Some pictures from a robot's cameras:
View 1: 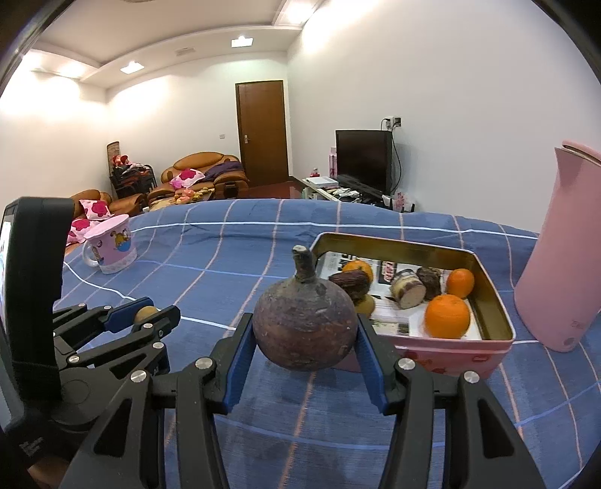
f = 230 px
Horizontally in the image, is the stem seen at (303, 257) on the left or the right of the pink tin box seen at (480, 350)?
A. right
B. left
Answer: B. left
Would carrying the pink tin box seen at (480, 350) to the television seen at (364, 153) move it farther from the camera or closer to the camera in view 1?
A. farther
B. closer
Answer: A. farther
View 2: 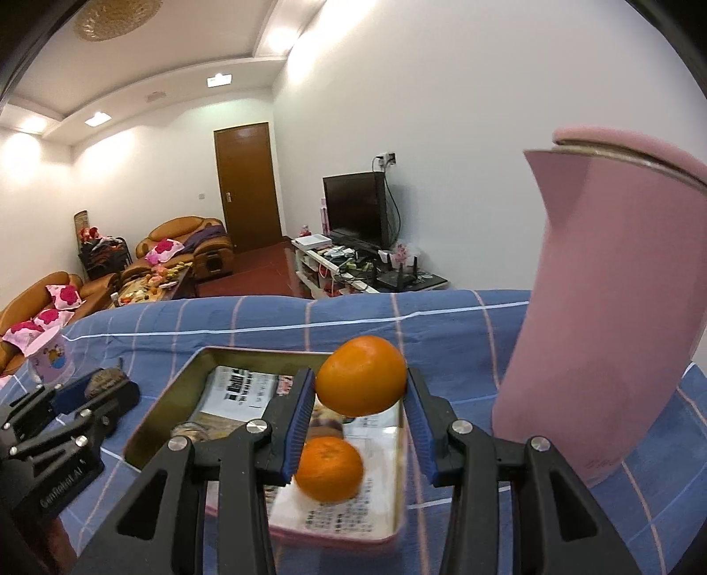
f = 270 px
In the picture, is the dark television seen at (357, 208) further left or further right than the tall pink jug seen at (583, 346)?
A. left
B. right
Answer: A. left
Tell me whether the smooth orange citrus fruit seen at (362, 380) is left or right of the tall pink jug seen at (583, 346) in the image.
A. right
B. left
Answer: B. left
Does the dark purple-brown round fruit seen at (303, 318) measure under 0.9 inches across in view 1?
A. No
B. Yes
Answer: A. No
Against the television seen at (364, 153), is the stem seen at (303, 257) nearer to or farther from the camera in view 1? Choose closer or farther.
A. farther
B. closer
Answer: B. closer
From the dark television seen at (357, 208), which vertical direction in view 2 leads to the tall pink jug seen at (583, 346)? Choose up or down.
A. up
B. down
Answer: B. down
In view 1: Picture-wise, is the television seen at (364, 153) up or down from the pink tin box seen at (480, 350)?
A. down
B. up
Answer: B. up
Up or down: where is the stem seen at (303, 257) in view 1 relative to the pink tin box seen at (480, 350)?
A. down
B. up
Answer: B. up
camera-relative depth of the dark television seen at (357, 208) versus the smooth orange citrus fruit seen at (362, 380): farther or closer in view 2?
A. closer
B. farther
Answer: B. farther
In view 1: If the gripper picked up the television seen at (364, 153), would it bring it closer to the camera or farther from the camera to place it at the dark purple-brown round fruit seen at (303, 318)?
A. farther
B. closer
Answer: B. closer
